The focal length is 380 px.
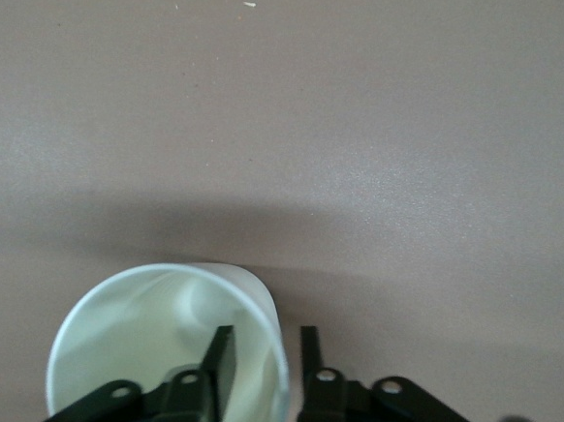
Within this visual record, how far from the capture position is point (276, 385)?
0.132m

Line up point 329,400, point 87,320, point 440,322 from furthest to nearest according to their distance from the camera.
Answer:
point 440,322
point 87,320
point 329,400

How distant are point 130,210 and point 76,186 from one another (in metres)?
0.033

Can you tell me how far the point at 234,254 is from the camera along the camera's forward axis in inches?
7.70

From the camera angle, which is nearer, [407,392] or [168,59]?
[407,392]

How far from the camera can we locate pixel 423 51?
0.627 feet

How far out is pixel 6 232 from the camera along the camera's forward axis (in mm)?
203

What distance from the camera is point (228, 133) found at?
197 millimetres

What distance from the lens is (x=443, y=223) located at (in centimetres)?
18.9

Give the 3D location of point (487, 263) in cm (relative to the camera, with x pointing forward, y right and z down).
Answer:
(18.7, 10.5, 2.7)

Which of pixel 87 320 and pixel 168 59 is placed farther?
pixel 168 59

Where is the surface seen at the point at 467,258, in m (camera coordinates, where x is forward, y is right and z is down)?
(0.188, 0.095, 0.024)

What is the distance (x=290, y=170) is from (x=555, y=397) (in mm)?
176

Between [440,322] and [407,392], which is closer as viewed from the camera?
[407,392]

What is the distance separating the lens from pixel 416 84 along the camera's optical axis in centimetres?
19.1

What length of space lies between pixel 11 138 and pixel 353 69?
18.7cm

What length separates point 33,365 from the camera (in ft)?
0.660

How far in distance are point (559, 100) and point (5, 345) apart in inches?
12.49

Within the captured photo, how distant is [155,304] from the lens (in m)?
0.171

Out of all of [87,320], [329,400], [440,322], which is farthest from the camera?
[440,322]

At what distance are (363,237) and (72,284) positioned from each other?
15.6cm

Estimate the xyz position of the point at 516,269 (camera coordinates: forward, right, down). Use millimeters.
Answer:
(186, 119, 30)

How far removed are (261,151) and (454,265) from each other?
115 millimetres
